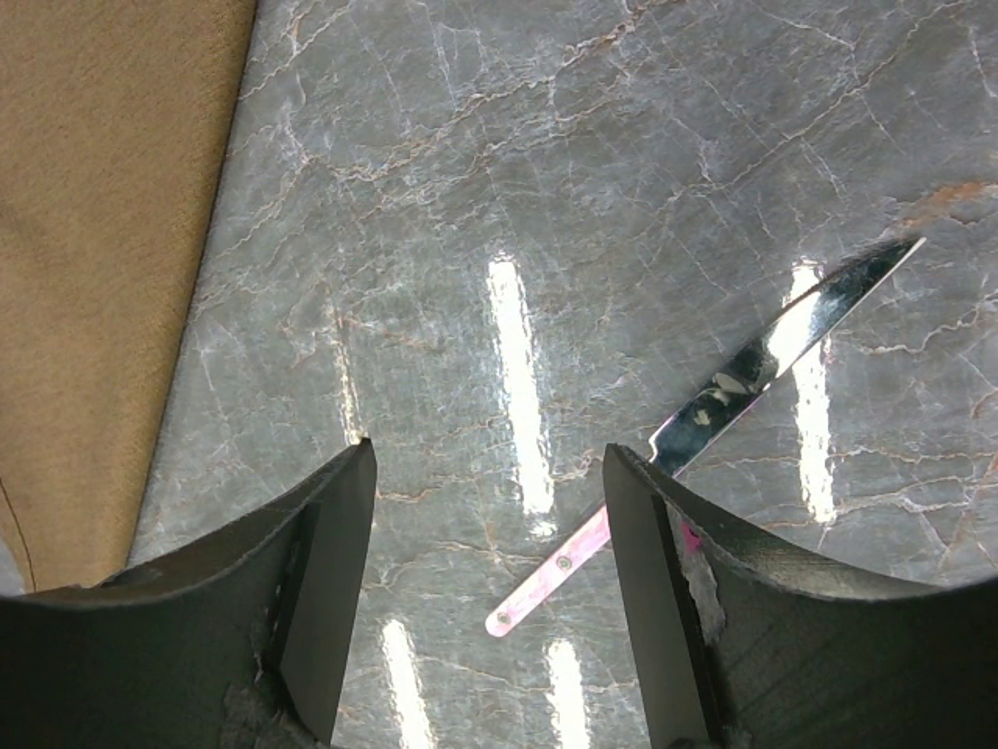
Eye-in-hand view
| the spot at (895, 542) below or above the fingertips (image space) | below |
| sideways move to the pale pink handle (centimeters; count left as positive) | -4.3 |
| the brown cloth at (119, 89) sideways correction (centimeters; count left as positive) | +17.9 |
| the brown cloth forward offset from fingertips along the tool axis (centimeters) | 21.4 |
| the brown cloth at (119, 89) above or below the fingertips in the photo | above |
